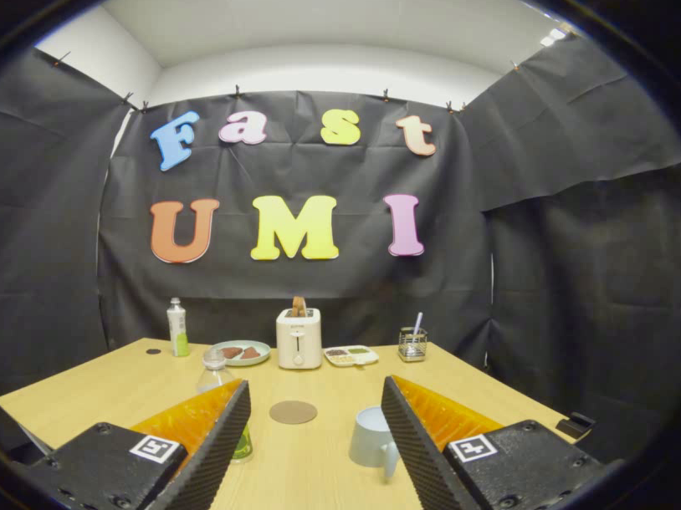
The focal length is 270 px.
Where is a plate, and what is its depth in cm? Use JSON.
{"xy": [262, 347], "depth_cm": 90.5}
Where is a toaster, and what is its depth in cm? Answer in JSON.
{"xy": [295, 328], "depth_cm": 73.7}
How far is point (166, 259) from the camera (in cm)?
100.8
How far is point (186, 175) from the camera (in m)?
1.03
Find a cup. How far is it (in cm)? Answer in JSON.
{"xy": [373, 450], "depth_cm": 28.5}
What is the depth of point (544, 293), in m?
0.77
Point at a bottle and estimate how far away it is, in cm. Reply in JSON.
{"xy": [176, 313], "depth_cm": 77.8}
